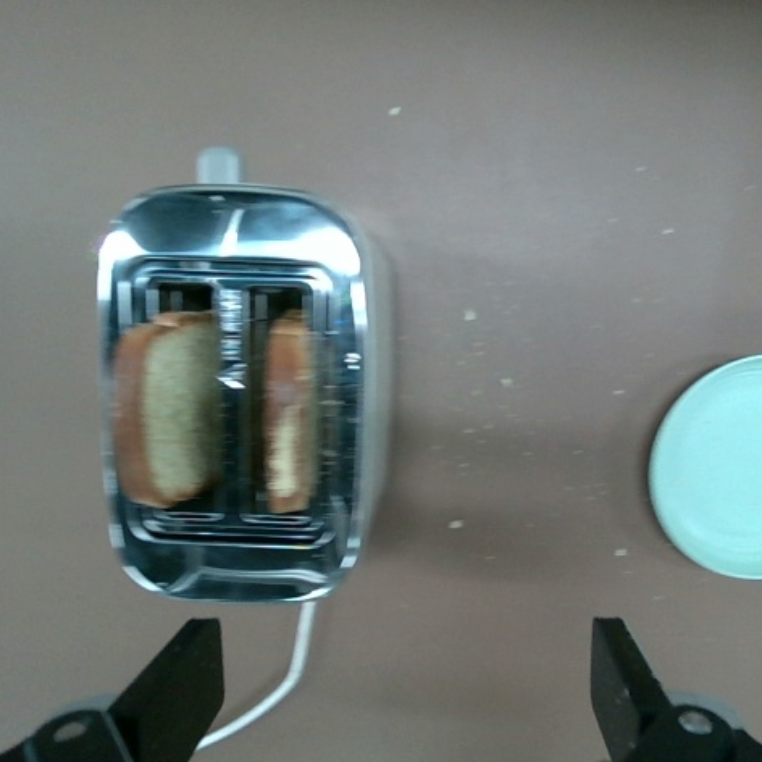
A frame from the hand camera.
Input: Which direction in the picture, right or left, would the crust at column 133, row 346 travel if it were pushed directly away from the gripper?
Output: Left
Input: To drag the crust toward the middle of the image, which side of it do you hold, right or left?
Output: Right
